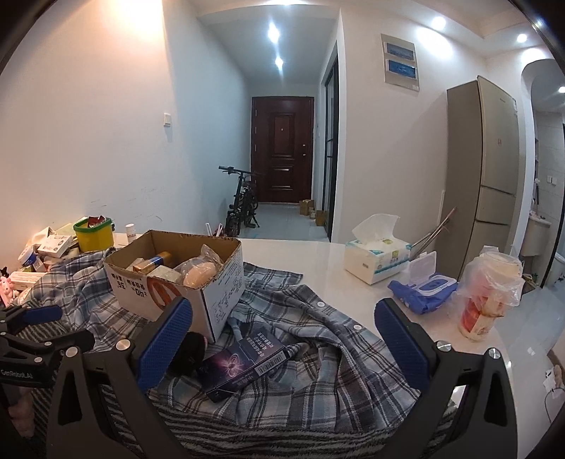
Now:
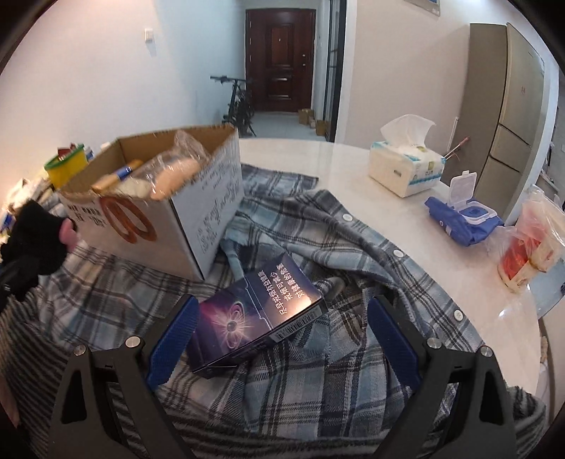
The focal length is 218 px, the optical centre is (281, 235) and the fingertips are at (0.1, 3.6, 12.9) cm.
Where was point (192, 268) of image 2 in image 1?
[209, 333]
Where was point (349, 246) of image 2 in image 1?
[315, 323]
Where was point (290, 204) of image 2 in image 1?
[278, 295]
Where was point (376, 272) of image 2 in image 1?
[328, 337]
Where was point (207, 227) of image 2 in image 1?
[219, 308]
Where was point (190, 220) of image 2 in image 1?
[210, 303]
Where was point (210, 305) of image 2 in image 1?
[218, 357]
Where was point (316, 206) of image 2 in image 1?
[297, 297]
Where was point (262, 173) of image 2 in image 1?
[259, 271]
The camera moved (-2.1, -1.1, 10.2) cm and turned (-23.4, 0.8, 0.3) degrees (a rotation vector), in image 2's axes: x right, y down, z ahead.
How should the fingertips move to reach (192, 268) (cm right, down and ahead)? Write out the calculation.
Match in image 1: (209, 333)
Lens distortion: too large to triangulate
Depth by eye ≈ 16.5 cm
Right of the camera ≈ -7.2 cm
Down from the camera ≈ 2.6 cm
Offset = (right, down, depth) − fingertips = (-7.2, 2.6, 16.5) − (0.1, 3.6, 12.9) = (-7.3, -1.0, 3.6) cm
Between the fingers? no
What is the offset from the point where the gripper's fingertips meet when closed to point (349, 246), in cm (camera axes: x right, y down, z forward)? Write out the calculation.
Match in image 1: (315, 323)
Lens distortion: small
Without the rotation = (315, 323) rotated by (23.4, -0.8, -0.3) degrees = (310, 229)
Parallax in x = 310 − 349 = -39 px
Pixels from centre = 310 − 281 = 29 px
Depth = (focal length × move right − pixels from centre × move ahead) ÷ parallax = (218 × (-2.1) − 29 × 10.2) ÷ (-39) = (-457.8 − 295.8) ÷ (-39) = -753.6 ÷ (-39) = 19.3 cm
Right of the camera ≈ 6.2 cm
Down from the camera ≈ 1.0 cm
Offset = (right, down, depth) − fingertips = (6.2, 1.0, 19.3) − (0.1, 3.6, 12.9) = (6.1, -2.6, 6.4) cm
Between the fingers? no
